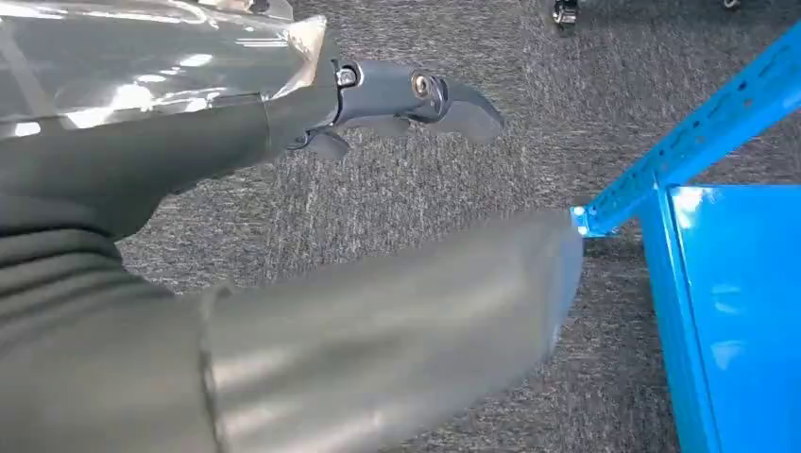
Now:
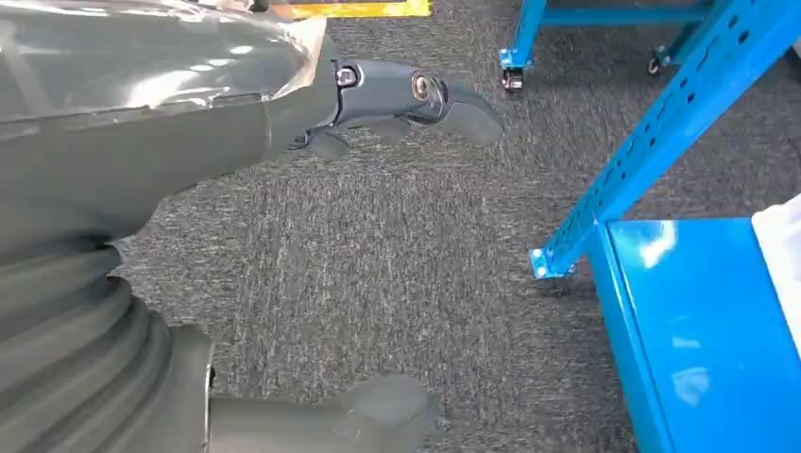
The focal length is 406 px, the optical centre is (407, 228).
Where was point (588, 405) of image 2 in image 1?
[616, 365]
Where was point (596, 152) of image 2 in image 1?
[651, 100]
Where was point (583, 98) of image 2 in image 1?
[642, 37]
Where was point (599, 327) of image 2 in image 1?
[634, 290]
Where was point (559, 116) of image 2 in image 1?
[613, 57]
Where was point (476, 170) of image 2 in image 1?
[517, 116]
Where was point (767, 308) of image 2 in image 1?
out of view
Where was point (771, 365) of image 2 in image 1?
out of view
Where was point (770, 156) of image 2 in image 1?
out of view
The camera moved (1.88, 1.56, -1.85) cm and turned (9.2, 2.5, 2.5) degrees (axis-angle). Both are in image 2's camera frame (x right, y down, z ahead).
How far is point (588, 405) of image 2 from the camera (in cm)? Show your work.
Same point in image 1: (616, 365)
Lens distortion: small
With the camera's turn undone = (616, 365) rotated by (-9.2, -2.5, -2.5) degrees = (615, 429)
Shift in x = 615 - 588 = 27 px
Pixels from centre = 615 - 407 = 208 px
Depth = (focal length × move right - pixels from centre × move ahead) / shift = (406 × 1.88 - 208 × (-1.85)) / 27 = (763.28 - (-384.8)) / 27 = 1148.08 / 27 = 42.5 cm
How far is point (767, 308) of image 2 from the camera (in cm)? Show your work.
Same point in image 1: out of view, so can't triangulate
Estimated depth ≈ 31.8 cm
